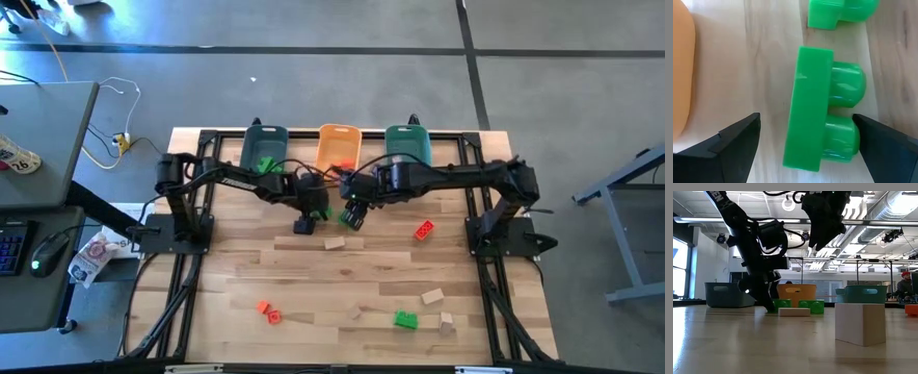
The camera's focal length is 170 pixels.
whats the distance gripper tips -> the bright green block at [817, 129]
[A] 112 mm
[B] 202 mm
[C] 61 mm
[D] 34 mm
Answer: D
